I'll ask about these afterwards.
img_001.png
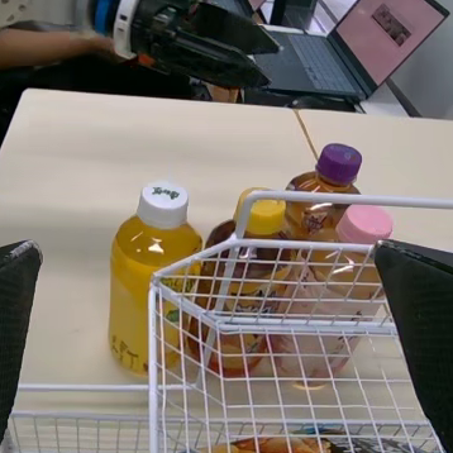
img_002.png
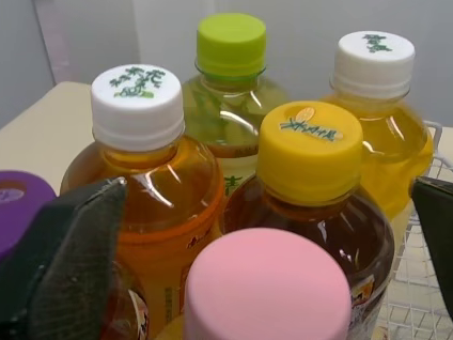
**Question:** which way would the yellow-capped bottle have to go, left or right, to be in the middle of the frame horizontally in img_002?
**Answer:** Left.

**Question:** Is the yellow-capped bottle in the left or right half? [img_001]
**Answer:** Left.

